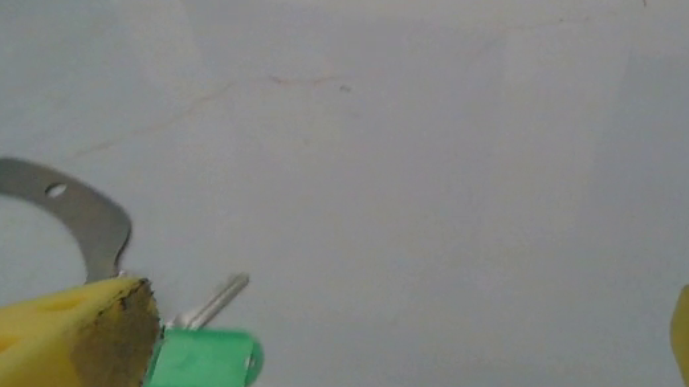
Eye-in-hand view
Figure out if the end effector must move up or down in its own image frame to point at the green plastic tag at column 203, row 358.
down
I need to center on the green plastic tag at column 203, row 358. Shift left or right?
left
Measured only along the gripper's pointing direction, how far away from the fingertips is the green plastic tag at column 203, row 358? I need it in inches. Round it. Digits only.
2
